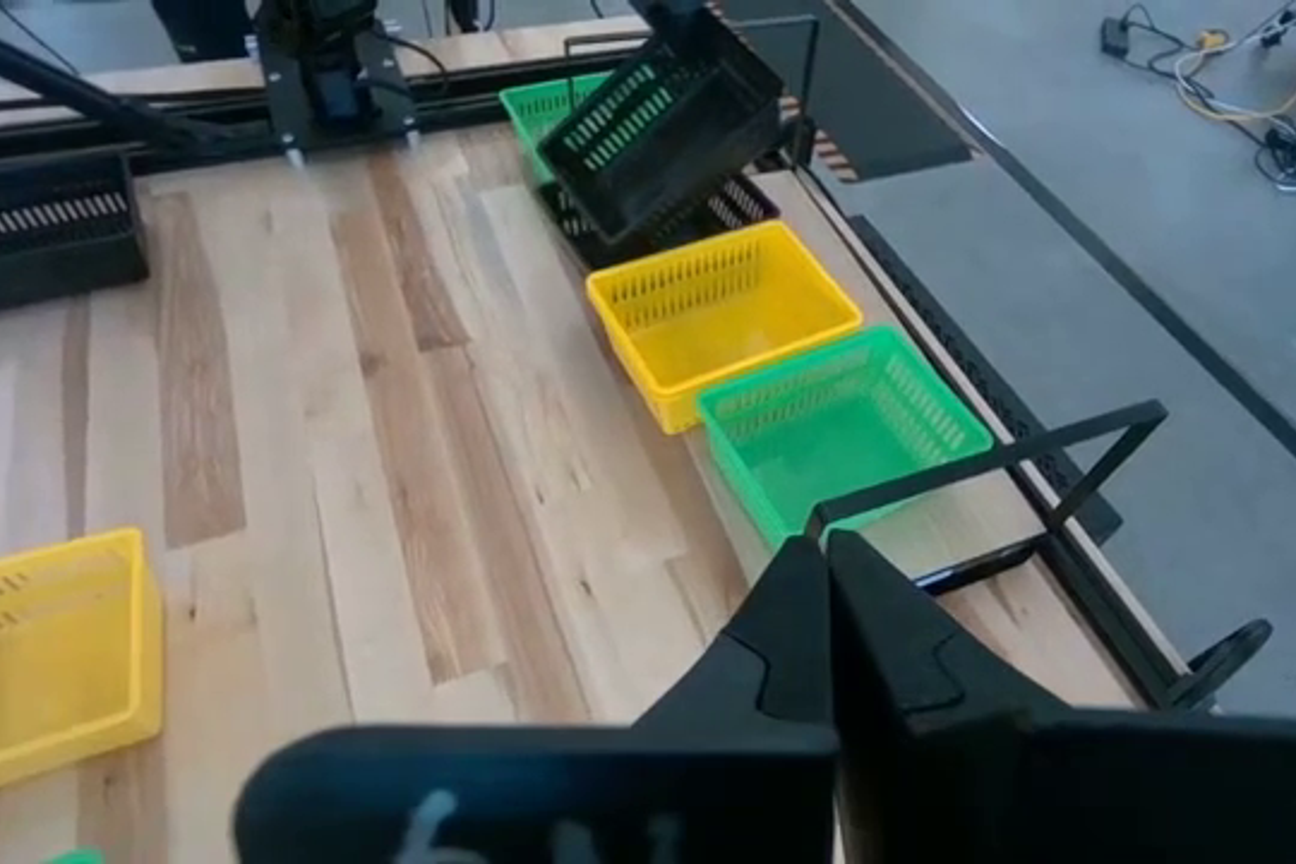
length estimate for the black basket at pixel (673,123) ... 18 centimetres
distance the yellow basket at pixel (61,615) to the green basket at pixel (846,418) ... 50 centimetres
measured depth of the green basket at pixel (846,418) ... 55 centimetres
